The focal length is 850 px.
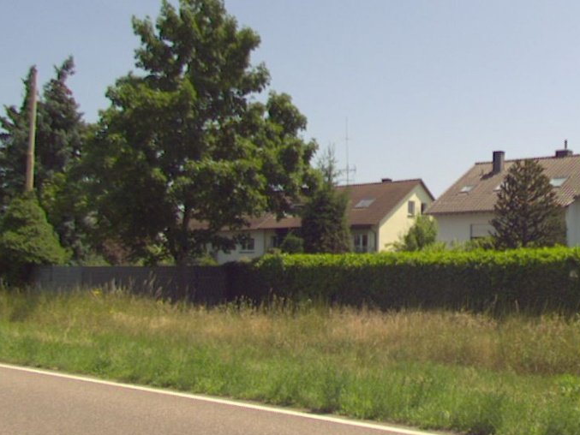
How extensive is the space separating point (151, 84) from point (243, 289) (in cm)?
698

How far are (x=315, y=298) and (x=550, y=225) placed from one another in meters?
7.85

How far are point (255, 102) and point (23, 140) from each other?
19.6 meters

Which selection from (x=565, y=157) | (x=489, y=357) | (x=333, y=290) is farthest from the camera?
(x=565, y=157)

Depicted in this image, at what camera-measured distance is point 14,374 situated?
44.7 ft

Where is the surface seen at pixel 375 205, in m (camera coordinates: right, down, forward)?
(6.74, -0.94, 66.09)

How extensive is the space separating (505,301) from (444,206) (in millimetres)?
36826

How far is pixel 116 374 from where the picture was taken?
40.9 ft

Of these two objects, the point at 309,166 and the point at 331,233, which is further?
the point at 331,233

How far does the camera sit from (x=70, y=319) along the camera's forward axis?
21385 mm

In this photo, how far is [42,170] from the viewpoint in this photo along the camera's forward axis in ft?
145

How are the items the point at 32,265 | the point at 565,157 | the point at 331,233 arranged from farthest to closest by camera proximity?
the point at 565,157 > the point at 32,265 > the point at 331,233

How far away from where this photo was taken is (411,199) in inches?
2572

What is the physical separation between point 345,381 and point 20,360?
6774 mm

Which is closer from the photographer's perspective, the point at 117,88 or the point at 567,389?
the point at 567,389

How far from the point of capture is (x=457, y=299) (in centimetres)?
2195

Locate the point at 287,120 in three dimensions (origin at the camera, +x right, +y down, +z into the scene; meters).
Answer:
(-0.01, -3.02, 27.70)

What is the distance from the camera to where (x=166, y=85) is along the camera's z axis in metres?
27.3

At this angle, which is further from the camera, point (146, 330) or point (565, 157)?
point (565, 157)

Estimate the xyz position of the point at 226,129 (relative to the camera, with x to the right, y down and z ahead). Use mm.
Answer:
(-1948, -2734, 28153)

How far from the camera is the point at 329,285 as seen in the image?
25510mm

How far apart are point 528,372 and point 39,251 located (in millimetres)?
31446

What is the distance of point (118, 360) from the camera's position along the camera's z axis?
535 inches
